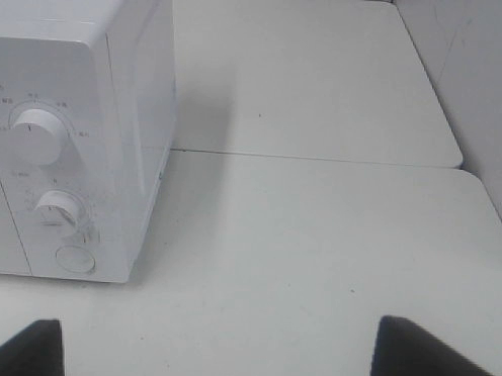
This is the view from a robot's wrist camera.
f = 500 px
With x growing to the right, is centre_x minus the round button located at [73, 258]'s x greater than zero?
(A) no
(B) yes
=> (B)
Which side of centre, right or left, is the only one the round button located at [73, 258] is absent from?
(A) left
(B) right
=> (B)
Which vertical rule-of-thirds line is the dial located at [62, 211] farther from: right or left?
(A) right
(B) left
=> (A)
